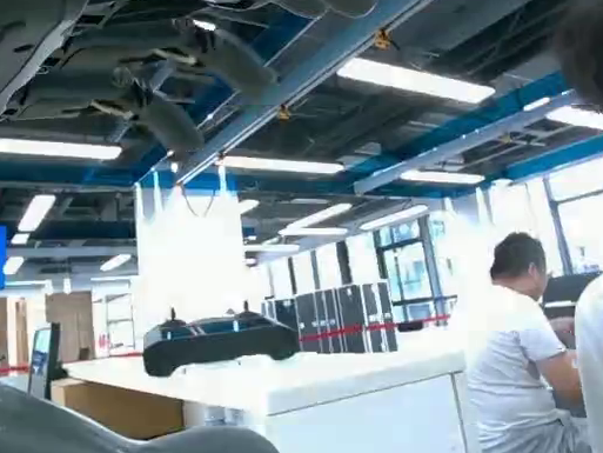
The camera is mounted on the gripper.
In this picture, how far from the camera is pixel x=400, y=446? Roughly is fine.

Depth: 372 millimetres.

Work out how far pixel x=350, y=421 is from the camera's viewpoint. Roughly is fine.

Maybe 359 millimetres.

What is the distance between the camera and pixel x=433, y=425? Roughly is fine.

Pixel x=433, y=425 sits about 393 millimetres away.

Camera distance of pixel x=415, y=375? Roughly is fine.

397 millimetres, roughly.

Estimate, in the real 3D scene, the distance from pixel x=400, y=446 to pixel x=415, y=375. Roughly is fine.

52 millimetres

